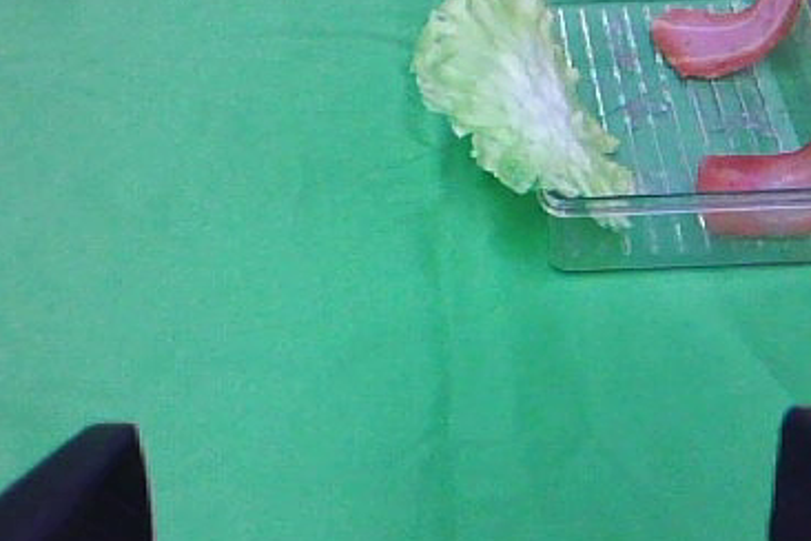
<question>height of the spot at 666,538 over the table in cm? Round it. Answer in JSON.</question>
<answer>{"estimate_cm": 0}</answer>
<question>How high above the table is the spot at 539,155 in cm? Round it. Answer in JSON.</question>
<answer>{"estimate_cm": 6}</answer>
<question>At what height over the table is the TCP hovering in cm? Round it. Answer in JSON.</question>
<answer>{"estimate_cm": 24}</answer>
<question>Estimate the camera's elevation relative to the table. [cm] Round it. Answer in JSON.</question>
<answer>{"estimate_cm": 36}</answer>
